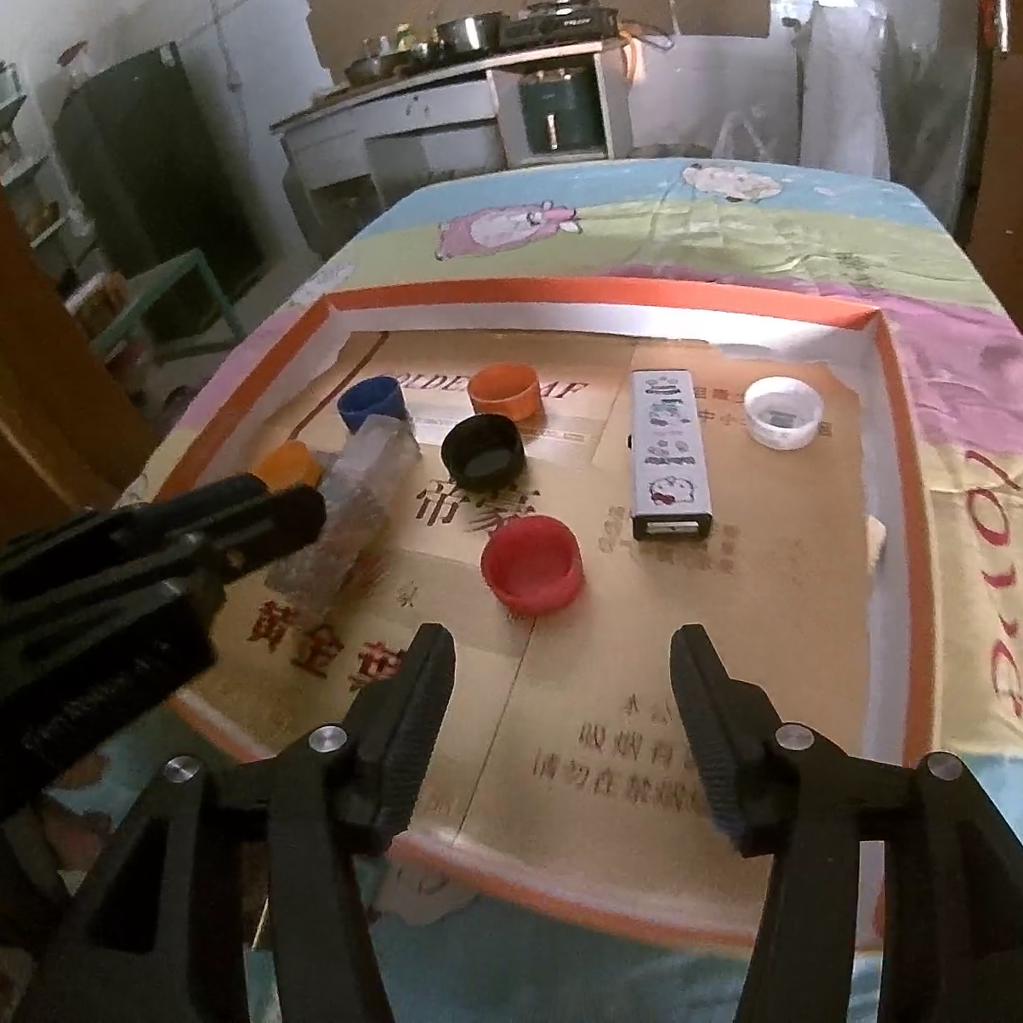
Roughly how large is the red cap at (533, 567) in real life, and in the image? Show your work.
True span ≈ 3.3 cm
Edges: (509, 518), (556, 613)
Apparent span = √((556 − 509)² + (613 − 518)²) = 106 px
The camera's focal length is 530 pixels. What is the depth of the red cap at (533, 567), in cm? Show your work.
Depth = focal length × true span ÷ apparent span = 530 × 3.3 ÷ 106 = 16.5 cm
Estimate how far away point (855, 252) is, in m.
0.283
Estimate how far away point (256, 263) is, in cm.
224.4
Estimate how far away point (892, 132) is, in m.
0.947
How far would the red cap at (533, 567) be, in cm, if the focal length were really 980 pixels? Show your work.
Depth = focal length × true span ÷ apparent span = 980 × 3.3 ÷ 106 = 30.5 cm
